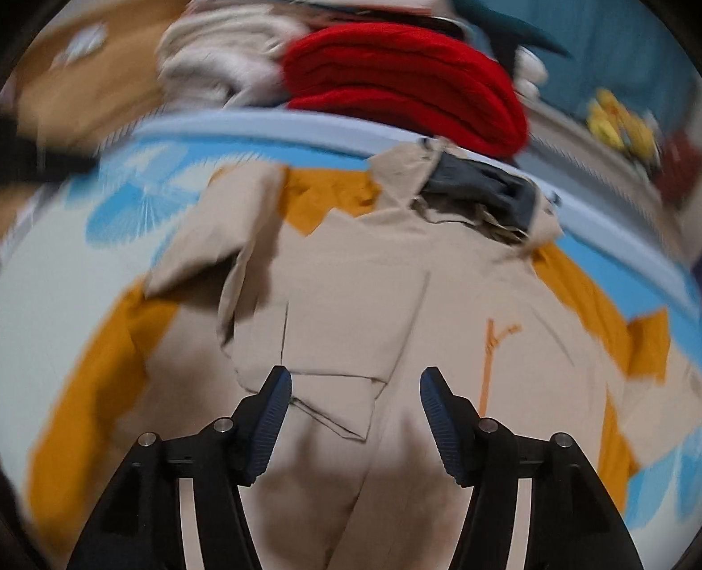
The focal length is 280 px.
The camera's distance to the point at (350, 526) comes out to 13 cm.
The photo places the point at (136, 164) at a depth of 45 cm.
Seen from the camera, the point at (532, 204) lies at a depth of 27 cm.
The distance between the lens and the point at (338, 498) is 14 cm.
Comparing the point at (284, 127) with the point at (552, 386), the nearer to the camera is the point at (552, 386).
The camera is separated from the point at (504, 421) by 18 cm.
